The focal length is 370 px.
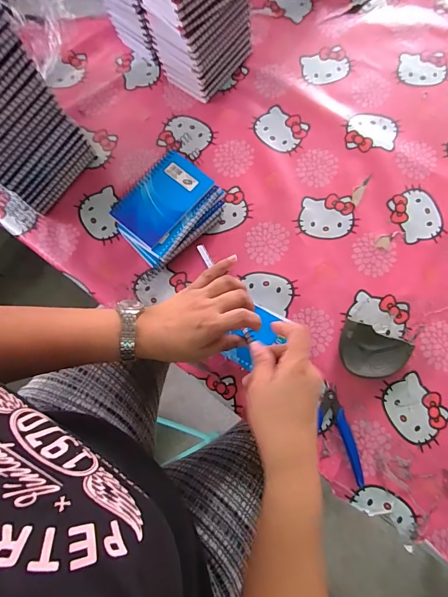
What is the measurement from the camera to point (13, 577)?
0.204 metres

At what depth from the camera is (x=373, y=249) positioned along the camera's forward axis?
1.720 feet

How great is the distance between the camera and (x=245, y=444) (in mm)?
532

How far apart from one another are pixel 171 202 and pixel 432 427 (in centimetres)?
45.6

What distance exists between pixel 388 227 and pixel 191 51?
0.379m

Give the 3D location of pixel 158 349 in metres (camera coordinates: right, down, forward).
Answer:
(-0.069, 0.056, 0.401)

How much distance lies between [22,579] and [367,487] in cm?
37.9

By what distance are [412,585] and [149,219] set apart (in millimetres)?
1188

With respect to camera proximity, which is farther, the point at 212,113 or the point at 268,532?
the point at 212,113

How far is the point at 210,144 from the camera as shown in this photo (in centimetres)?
59.5

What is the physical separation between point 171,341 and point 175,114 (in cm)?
41.4

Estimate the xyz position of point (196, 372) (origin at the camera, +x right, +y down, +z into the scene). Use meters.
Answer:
(-0.035, 0.100, 0.498)

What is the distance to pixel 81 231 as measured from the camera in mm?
568

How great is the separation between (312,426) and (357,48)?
2.077 ft

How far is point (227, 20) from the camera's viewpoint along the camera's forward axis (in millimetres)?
544

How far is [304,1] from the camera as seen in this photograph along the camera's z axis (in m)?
0.657

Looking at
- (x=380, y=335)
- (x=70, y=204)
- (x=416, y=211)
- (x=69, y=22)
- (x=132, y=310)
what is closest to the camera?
(x=132, y=310)

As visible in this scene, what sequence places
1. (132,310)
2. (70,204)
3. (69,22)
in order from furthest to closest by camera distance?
1. (69,22)
2. (70,204)
3. (132,310)

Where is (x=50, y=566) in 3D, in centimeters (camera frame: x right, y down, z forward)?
(-10.0, 15.6, 21.7)

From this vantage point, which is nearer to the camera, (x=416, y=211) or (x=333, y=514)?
(x=416, y=211)

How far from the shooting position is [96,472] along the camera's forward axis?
284 mm

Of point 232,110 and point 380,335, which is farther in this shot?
point 232,110

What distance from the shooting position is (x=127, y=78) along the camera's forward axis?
0.645m
